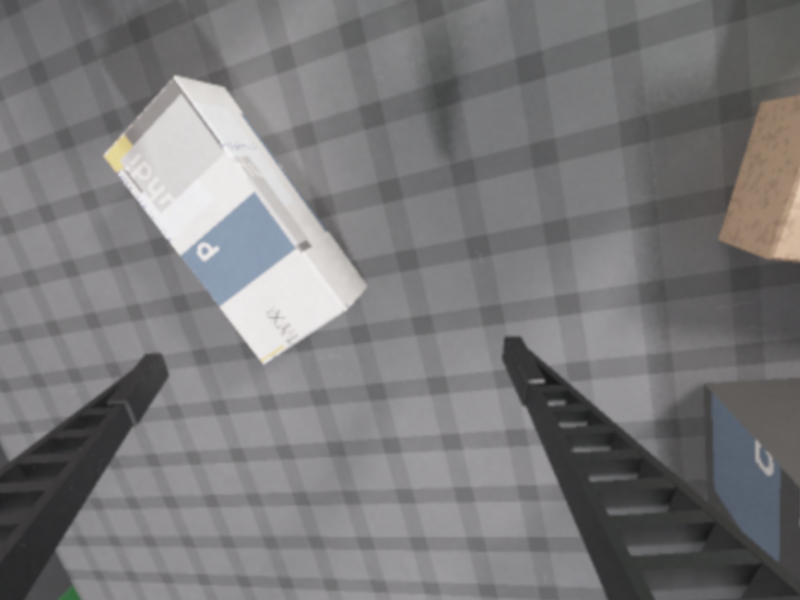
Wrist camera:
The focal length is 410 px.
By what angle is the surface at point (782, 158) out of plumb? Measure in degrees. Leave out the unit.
0
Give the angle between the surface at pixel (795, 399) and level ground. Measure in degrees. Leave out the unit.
90
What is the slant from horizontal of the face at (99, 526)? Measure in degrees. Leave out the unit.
0
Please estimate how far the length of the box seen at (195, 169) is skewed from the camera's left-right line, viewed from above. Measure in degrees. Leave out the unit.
54
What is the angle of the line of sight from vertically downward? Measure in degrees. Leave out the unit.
23
